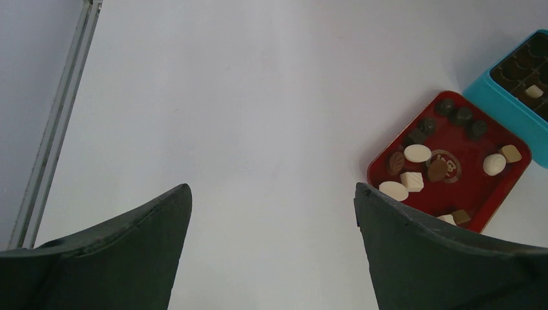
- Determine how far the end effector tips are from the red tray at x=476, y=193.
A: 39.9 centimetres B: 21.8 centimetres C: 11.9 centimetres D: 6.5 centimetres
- A
